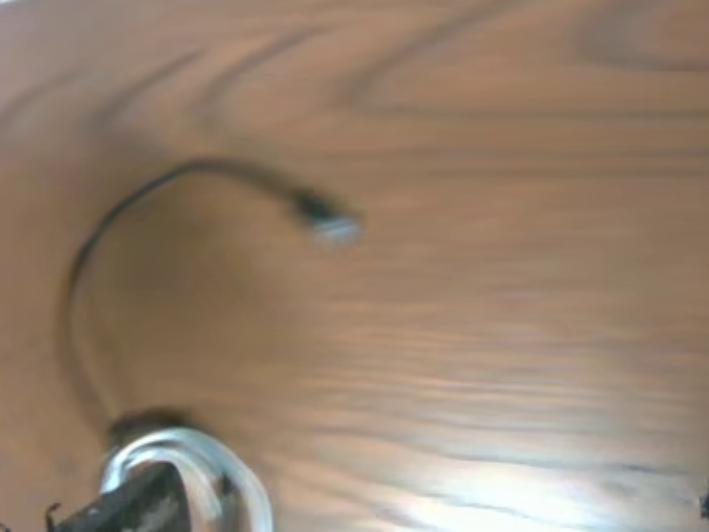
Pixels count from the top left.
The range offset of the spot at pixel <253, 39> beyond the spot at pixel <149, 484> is 31 centimetres.
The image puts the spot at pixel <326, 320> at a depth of 37 centimetres.
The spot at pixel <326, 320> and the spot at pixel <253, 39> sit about 18 centimetres from each other.
